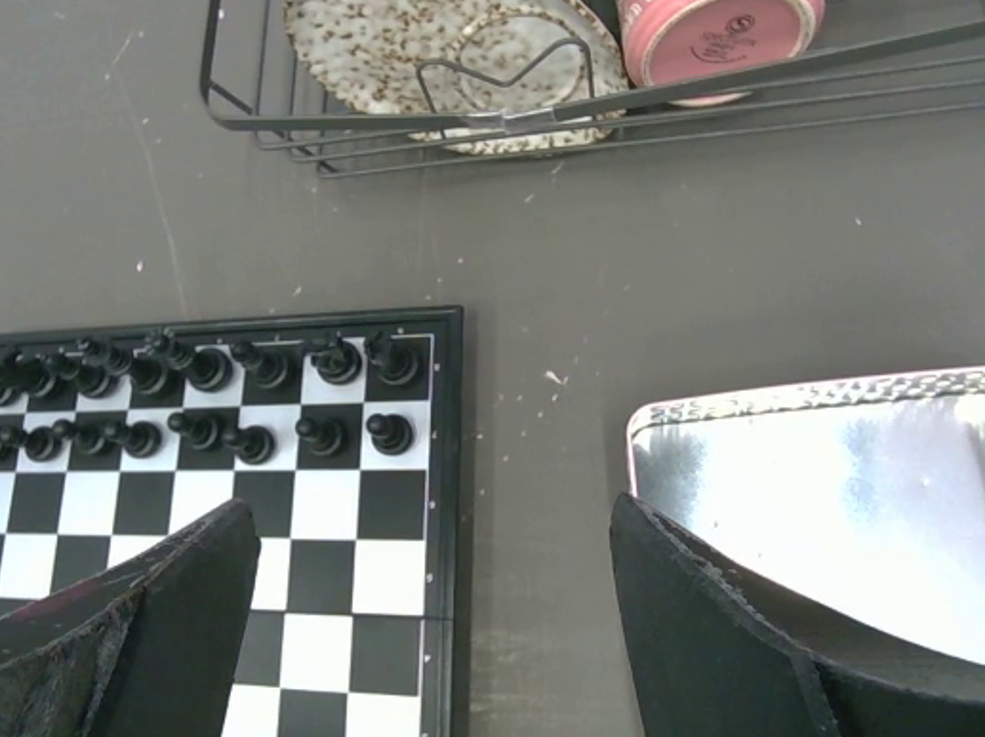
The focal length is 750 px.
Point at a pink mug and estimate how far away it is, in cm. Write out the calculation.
Pixel: (702, 10)
Opposite edges: (622, 17), (822, 17)
Size in the image = 822 - 622 = 200 px
Real size ≈ 8.5 cm
Depth = focal length × real size / size in the image = 750 × 8.5 / 200 = 31.9 cm
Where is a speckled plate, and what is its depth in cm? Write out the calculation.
Pixel: (370, 14)
Opposite edges: (288, 31), (606, 31)
Size in the image = 606 - 288 = 318 px
Real size ≈ 15.0 cm
Depth = focal length × real size / size in the image = 750 × 15.0 / 318 = 35.4 cm
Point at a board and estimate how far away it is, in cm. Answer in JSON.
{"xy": [349, 682], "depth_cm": 35.6}
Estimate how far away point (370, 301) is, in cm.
42.6
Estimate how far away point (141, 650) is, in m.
0.091
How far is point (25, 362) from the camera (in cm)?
41.9
